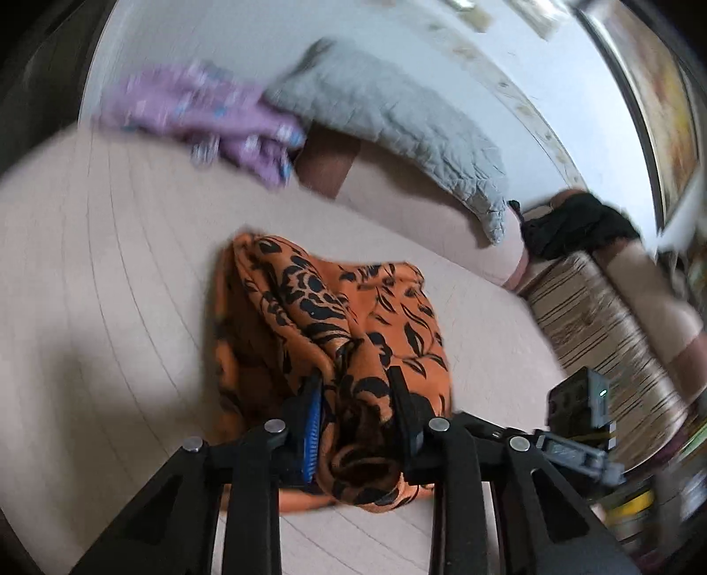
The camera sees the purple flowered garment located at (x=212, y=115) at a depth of 334 mm.
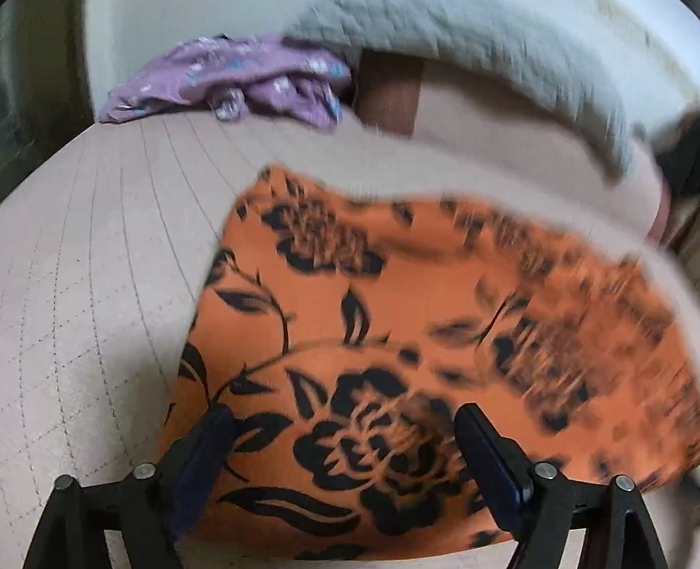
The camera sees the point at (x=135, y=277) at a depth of 173 mm.
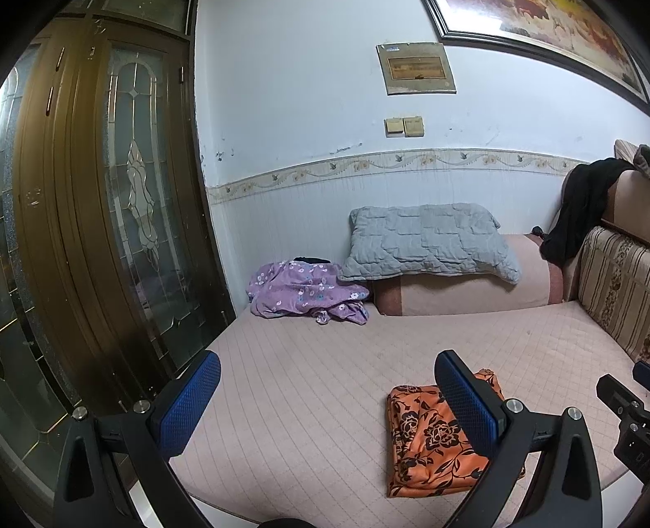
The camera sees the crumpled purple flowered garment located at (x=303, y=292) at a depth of 905 mm.
